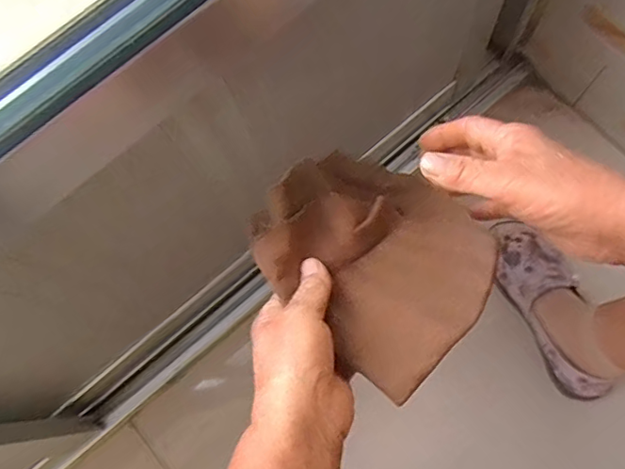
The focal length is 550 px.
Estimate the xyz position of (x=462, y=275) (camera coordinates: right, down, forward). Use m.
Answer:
(0.100, 0.027, 0.367)

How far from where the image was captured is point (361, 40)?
1.859 feet

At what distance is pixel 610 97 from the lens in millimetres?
751

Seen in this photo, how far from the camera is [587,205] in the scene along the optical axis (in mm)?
303

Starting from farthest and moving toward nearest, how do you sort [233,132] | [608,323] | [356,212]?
[608,323] → [233,132] → [356,212]

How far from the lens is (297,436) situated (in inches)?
11.88

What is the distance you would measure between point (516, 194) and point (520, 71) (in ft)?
1.92

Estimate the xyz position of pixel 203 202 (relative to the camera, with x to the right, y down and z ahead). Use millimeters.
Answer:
(-106, -31, 535)

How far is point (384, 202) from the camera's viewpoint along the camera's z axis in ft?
1.41

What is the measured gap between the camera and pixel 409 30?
584mm

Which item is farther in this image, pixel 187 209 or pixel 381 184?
pixel 187 209

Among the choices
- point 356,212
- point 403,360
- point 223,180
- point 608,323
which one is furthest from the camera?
point 608,323

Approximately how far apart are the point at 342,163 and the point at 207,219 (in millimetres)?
188

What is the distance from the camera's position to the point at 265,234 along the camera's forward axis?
1.259 feet

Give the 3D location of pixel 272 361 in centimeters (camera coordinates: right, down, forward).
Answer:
(-2.4, 7.5, 32.8)

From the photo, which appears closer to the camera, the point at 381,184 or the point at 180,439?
the point at 381,184

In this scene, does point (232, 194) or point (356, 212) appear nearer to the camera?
point (356, 212)

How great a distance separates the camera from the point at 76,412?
69.2 cm

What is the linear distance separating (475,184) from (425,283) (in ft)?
0.27

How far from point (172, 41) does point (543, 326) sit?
0.55 metres

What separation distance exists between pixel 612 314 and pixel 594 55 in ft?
1.11

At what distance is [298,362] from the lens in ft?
1.05

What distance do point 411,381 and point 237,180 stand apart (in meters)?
0.27
